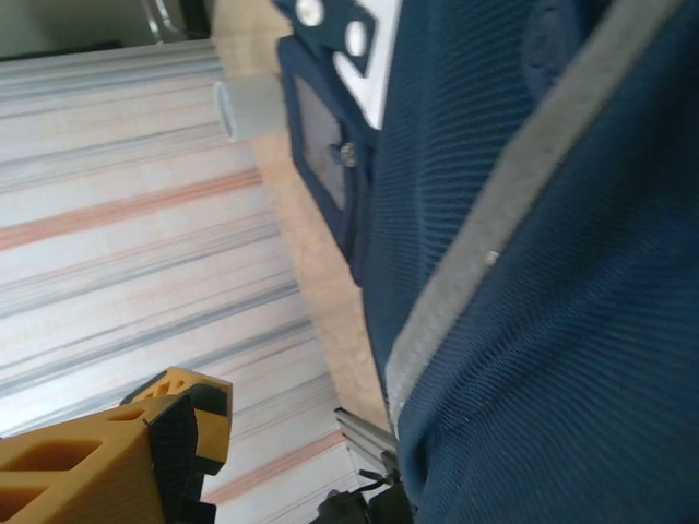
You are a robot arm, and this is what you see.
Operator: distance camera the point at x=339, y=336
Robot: About 65.1 centimeters
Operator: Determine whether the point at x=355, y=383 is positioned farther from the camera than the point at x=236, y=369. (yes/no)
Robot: No
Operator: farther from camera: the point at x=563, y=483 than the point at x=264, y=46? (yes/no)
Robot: No
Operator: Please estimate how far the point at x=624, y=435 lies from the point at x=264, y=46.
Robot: About 58.0 centimeters
